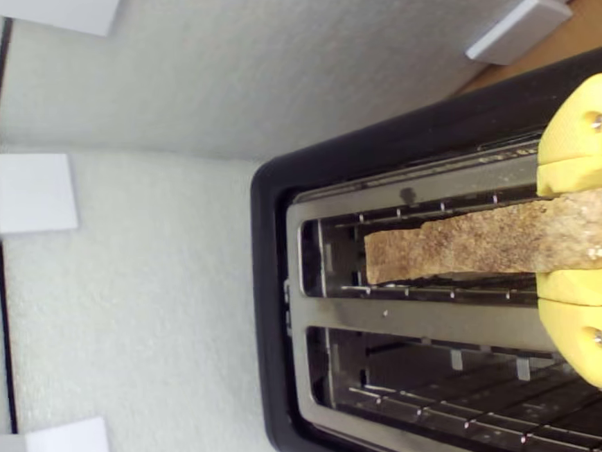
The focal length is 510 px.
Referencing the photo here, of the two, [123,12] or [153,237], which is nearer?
[123,12]

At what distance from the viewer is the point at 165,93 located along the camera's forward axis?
431 millimetres

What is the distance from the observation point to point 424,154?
0.990 feet

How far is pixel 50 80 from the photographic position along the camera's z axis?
386 mm

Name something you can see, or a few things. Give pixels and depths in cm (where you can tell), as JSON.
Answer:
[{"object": "bread", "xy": [514, 238]}, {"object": "toaster", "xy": [420, 316], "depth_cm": 29.6}]

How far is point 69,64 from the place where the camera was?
1.236 ft

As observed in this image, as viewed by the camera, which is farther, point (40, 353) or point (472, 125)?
point (40, 353)

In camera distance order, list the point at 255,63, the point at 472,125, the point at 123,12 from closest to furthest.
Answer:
the point at 472,125 → the point at 123,12 → the point at 255,63

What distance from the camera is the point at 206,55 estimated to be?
0.407 m

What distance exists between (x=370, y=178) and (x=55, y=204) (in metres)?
0.272

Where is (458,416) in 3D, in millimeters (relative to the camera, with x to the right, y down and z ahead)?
(89, 108, 300)

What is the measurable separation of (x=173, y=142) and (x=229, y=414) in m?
0.258

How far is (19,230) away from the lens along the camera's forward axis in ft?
1.315

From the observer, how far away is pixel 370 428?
0.320 metres

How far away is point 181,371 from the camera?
42.2 cm

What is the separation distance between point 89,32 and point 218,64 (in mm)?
103

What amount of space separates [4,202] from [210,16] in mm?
223

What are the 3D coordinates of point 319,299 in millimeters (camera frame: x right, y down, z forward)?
(13, 51, 355)
